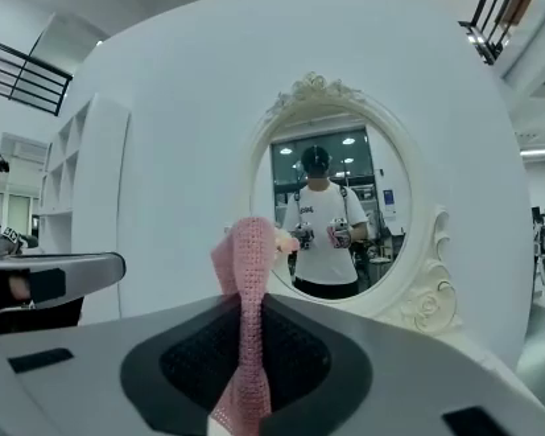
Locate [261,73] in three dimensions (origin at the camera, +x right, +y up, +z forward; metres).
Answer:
(-0.034, 0.572, 0.673)

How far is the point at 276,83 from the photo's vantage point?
64.7cm

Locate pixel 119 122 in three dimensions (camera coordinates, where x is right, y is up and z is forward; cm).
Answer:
(-87.6, 53.8, 87.5)

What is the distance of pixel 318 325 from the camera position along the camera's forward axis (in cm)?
7.6

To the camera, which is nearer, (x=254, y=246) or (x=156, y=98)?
(x=254, y=246)

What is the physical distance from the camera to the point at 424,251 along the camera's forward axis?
0.47m

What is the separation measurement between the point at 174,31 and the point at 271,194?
1.35 m

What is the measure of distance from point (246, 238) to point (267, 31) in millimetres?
1035

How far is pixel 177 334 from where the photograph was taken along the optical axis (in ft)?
0.21

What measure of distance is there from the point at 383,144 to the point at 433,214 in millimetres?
243

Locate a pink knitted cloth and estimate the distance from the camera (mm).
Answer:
(243, 317), 101 mm

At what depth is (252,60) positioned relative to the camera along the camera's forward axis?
693 mm

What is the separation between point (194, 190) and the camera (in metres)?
0.74

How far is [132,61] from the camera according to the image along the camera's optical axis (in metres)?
1.01

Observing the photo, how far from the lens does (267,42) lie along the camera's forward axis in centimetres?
67.9

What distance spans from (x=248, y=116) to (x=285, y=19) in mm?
558

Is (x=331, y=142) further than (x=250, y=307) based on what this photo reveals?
Yes
